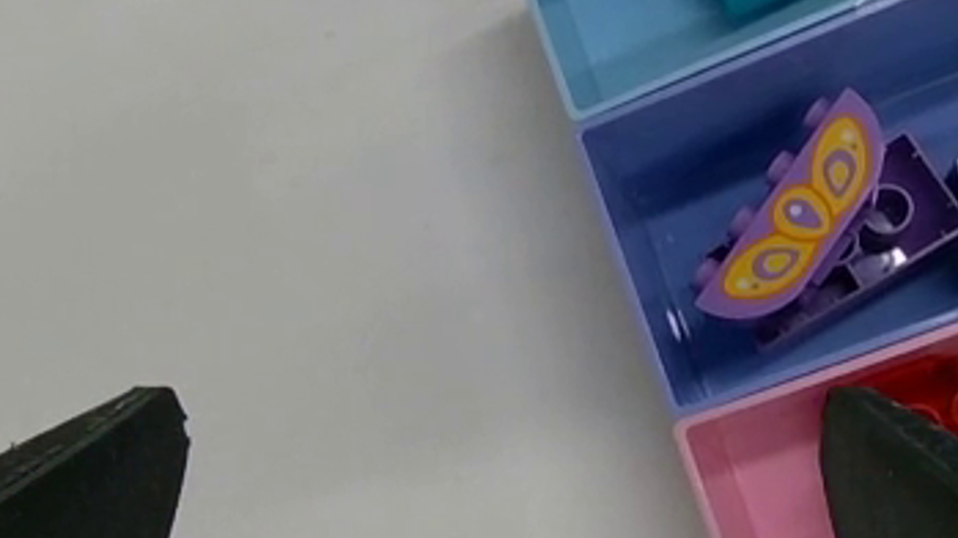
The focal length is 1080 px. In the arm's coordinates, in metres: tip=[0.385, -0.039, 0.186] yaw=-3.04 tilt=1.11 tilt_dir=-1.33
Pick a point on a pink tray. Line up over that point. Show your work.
Pink tray: at (750, 454)
Going straight down, the gripper lands at: (682, 461)
Gap right in the picture ≈ 0.019 m
Gap up in the picture ≈ 0.001 m
Picture right, in the arm's axes = (cos(yaw), sin(yaw)) = (cos(-3.04), sin(-3.04)) = (-0.995, -0.101)
Picture up, in the arm's axes = (-sin(yaw), cos(yaw)) = (0.101, -0.995)
Move = gap right · picture right + gap up · picture up = 0.019 · (-0.995, -0.101) + 0.001 · (0.101, -0.995) = (-0.019, -0.003) m
Goal = tip + move = (0.385, -0.039) + (-0.019, -0.003) = (0.366, -0.042) m
Distance to move = √((-0.019)² + (-0.003)²) = 0.019 m
Lined up already (within 0.02 m)? 0.019 < 0.02, so yes
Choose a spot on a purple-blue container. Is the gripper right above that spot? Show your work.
Purple-blue container: at (956, 59)
Going straight down, the gripper lands at: (682, 461)
Gap right in the picture ≈ 0.081 m
Gap up in the picture ≈ 0.105 m
Picture right, in the arm's axes = (cos(yaw), sin(yaw)) = (cos(-3.04), sin(-3.04)) = (-0.995, -0.101)
Picture up, in the arm's axes = (-sin(yaw), cos(yaw)) = (0.101, -0.995)
Move = gap right · picture right + gap up · picture up = 0.081 · (-0.995, -0.101) + 0.105 · (0.101, -0.995) = (-0.070, -0.113) m
Goal = tip + move = (0.385, -0.039) + (-0.070, -0.113) = (0.315, -0.152) m
Distance to move = √((-0.070)² + (-0.113)²) = 0.133 m
Lined up (within 0.02 m)? 0.133 ≥ 0.02, so no
